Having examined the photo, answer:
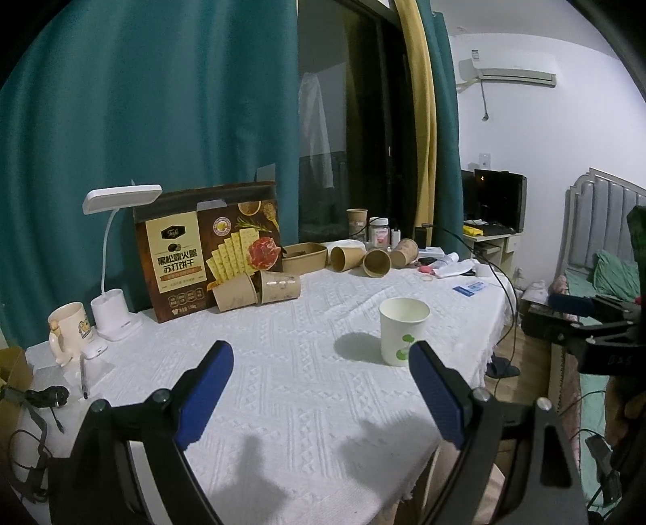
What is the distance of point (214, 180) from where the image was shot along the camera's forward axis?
590 mm

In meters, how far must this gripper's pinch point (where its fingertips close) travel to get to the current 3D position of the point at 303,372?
0.228

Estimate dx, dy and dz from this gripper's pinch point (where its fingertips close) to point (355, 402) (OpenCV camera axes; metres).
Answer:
(0.044, 0.121, 0.143)

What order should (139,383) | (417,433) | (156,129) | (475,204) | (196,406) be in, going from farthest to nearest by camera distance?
(475,204) > (156,129) > (139,383) > (417,433) > (196,406)

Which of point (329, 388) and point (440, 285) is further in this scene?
point (440, 285)

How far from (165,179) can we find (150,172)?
0.146ft

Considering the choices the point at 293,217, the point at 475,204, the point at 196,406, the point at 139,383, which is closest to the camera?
the point at 196,406

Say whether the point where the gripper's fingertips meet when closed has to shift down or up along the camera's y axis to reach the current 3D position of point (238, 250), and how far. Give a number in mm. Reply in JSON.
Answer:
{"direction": "up", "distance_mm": 89}

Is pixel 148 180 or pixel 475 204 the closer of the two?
pixel 148 180

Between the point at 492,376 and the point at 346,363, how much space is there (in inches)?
51.95

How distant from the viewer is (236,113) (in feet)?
1.743

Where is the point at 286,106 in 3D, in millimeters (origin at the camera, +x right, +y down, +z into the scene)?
(-90, -452, 547)

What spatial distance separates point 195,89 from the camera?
43.4 centimetres

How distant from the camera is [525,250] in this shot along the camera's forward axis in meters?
1.623

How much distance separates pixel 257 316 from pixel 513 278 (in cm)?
229.4

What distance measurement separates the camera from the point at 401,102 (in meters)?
1.082

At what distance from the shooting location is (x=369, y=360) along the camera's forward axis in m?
0.349

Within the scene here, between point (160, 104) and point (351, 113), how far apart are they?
120.0 centimetres

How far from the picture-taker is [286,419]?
0.252 meters

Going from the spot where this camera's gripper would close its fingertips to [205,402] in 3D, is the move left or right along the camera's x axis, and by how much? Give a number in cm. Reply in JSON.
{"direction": "left", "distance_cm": 4.3}

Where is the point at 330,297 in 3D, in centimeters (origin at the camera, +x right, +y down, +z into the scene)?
(2.4, 5.0, 55.2)

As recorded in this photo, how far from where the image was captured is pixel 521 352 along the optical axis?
122.7 cm

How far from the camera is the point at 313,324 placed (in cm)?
45.1

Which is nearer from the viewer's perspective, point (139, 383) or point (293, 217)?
point (139, 383)

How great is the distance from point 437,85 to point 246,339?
1.451 m

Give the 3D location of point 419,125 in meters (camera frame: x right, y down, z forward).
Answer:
(0.493, -0.741, 0.997)

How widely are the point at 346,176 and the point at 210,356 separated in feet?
4.907
